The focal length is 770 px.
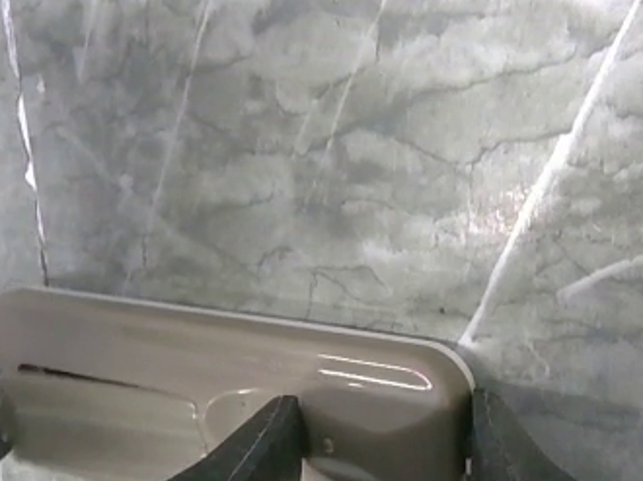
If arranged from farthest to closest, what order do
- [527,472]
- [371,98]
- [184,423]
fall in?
[184,423]
[371,98]
[527,472]

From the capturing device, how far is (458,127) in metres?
0.136

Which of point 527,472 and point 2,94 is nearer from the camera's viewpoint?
point 527,472

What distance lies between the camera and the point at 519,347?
140 mm

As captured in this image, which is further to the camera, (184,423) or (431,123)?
(184,423)

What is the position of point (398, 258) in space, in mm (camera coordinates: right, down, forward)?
(15, 4, 150)

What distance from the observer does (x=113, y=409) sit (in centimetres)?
17.7

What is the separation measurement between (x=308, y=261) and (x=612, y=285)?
0.063 meters

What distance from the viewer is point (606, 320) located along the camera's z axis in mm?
129

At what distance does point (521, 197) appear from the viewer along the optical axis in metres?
0.133

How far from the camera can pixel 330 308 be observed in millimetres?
163

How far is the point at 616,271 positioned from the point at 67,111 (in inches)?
5.19

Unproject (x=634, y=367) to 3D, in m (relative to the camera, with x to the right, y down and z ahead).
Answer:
(0.055, 0.022, 0.128)

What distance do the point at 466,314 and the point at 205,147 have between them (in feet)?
0.220

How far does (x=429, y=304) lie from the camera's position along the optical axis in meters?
0.149

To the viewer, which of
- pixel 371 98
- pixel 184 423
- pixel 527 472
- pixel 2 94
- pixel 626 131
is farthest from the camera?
pixel 2 94

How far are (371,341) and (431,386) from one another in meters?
0.016

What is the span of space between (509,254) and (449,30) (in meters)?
0.040

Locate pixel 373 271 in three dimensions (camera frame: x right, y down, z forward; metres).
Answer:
(0.011, 0.006, 0.154)

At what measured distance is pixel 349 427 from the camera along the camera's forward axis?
0.147m

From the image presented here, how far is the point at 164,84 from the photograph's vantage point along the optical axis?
0.172 metres

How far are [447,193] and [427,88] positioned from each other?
1.9 centimetres

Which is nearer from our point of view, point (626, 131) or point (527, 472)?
point (527, 472)
